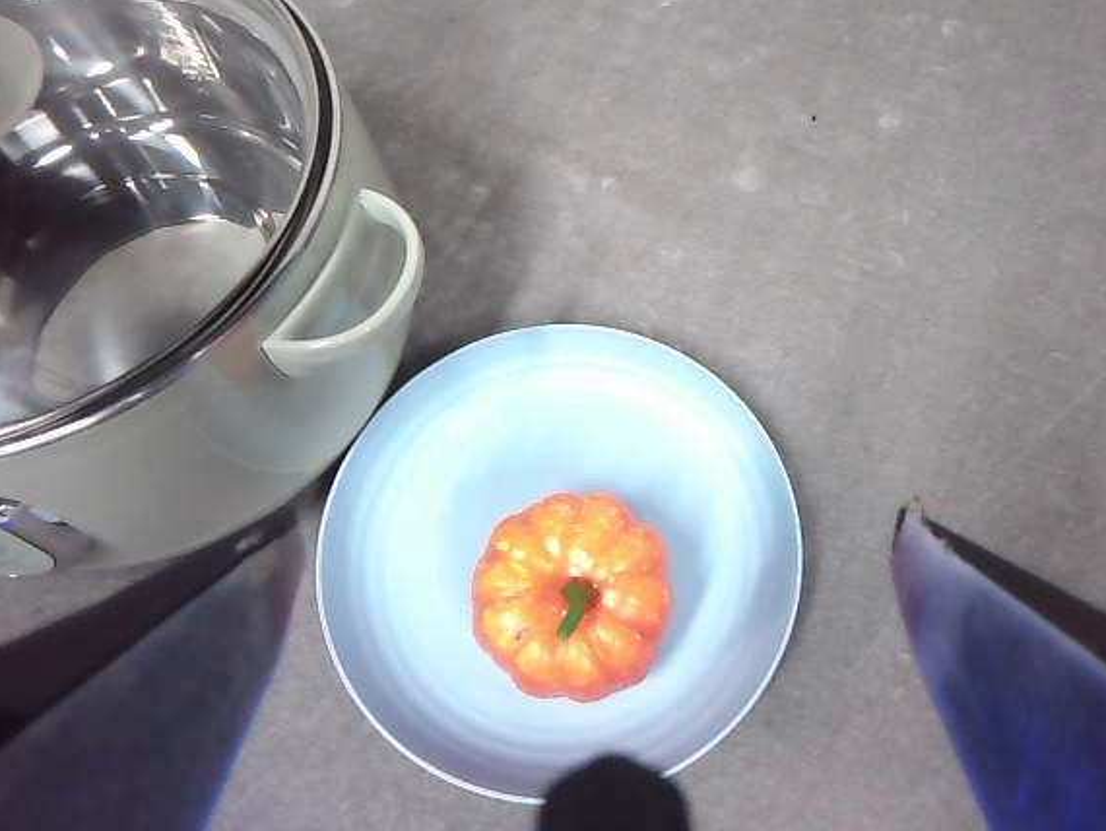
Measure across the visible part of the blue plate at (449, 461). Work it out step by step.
True span ≈ 18.2 cm
Edges: (510, 333), (599, 753)
Span in pixels = √((599 − 510)² + (753 − 333)²) = 429 px
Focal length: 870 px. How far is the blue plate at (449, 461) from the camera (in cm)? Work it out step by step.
Depth = focal length × true span / span in pixels = 870 × 18.2 / 429 = 36.9 cm
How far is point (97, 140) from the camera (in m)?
0.41
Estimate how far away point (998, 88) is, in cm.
49.0
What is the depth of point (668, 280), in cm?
44.4
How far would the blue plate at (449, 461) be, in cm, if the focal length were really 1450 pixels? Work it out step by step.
Depth = focal length × true span / span in pixels = 1450 × 18.2 / 429 = 61.5 cm
